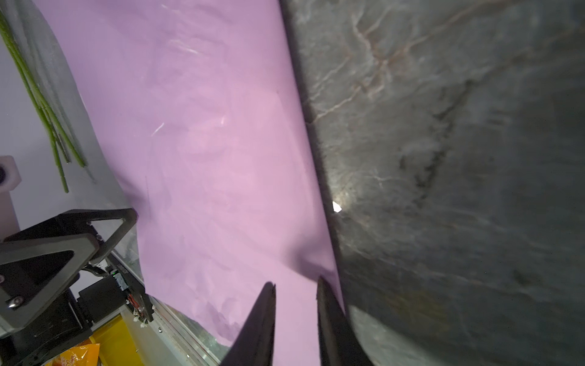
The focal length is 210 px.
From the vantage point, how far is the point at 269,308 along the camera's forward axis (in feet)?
0.263

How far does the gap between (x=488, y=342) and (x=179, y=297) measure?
0.248m

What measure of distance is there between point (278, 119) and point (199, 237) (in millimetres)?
109

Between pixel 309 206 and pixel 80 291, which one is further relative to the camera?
pixel 80 291

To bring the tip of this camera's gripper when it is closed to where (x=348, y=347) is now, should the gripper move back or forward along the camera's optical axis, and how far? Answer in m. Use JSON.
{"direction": "back", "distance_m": 0.036}

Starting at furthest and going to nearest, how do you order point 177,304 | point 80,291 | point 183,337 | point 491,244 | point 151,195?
point 80,291 → point 183,337 → point 177,304 → point 151,195 → point 491,244

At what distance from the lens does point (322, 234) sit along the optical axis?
9.0cm

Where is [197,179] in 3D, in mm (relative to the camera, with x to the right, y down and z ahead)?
(-57, 2, 120)

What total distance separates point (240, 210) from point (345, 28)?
8.7 cm

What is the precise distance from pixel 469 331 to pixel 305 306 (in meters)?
0.070

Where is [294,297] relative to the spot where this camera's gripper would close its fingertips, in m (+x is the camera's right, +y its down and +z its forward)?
(0.001, 0.012, 0.020)

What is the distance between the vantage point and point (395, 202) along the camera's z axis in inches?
2.72

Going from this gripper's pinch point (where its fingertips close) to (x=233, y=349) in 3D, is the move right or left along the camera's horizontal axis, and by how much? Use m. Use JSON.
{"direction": "left", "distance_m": 0.017}

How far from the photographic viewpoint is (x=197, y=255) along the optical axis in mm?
159

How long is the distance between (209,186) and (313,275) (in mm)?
72

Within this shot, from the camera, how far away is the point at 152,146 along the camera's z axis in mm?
142

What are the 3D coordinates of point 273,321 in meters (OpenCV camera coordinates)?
(-0.009, 0.055, 0.083)

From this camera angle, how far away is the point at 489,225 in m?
0.057

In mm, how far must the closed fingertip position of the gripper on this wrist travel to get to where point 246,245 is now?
38

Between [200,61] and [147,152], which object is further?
[147,152]

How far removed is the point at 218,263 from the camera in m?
0.143

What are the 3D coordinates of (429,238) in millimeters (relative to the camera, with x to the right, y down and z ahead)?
(43, 19, 66)

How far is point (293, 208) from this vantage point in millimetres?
94

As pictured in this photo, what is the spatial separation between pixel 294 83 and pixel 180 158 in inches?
3.44

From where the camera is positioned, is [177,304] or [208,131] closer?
[208,131]

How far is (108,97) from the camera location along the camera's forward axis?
6.19 inches

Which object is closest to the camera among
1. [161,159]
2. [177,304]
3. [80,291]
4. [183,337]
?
[161,159]
